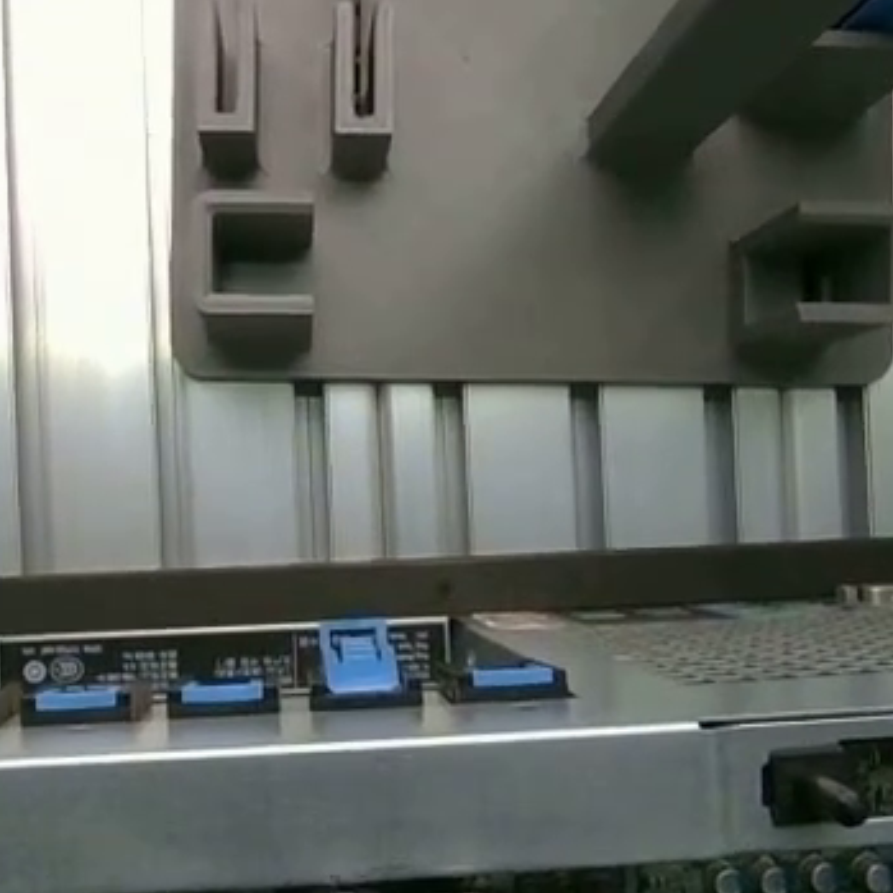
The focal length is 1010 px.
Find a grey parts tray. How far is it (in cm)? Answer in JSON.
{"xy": [418, 72], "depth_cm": 28.6}
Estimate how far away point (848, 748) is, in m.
0.122
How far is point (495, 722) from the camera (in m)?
0.127
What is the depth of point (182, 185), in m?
0.284
